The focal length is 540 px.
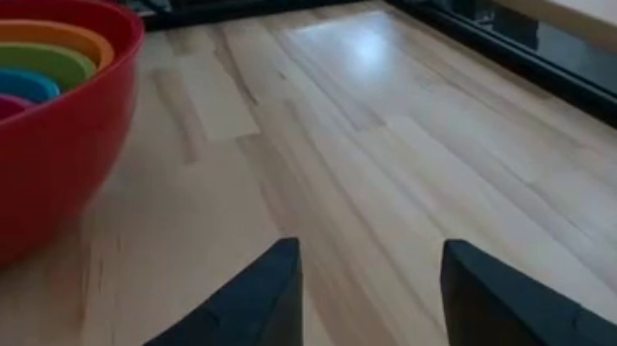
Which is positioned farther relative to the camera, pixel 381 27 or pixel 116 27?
pixel 381 27

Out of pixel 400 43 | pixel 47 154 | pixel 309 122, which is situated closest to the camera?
pixel 47 154

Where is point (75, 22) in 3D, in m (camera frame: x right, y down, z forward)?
(-0.163, -0.105, 0.373)

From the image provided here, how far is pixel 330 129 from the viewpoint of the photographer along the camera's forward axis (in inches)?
16.66

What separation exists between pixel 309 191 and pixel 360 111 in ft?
0.410

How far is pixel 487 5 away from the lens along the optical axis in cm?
66.4

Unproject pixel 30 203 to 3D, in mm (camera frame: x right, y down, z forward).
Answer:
(-131, 14, 252)

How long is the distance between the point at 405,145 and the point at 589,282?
0.164 meters

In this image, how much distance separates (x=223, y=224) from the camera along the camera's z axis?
1.072ft

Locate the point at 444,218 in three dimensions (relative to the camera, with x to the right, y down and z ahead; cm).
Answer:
(8.2, 2.7, 32.0)

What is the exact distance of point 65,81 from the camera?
338 millimetres

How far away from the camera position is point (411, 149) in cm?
39.2

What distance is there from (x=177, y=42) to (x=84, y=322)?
1.398 ft

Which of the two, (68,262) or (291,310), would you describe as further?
(68,262)

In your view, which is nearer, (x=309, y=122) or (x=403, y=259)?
(x=403, y=259)

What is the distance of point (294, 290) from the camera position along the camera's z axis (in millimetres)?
89

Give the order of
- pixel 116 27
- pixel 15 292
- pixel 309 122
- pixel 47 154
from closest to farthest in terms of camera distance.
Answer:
pixel 47 154 < pixel 15 292 < pixel 116 27 < pixel 309 122

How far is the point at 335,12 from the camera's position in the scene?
0.698m

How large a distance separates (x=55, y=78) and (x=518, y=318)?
1.130 ft

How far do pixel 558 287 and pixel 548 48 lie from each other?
38.9cm

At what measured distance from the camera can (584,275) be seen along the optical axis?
0.273 metres

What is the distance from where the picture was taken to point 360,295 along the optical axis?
270 mm

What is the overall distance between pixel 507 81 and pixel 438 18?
6.39 inches
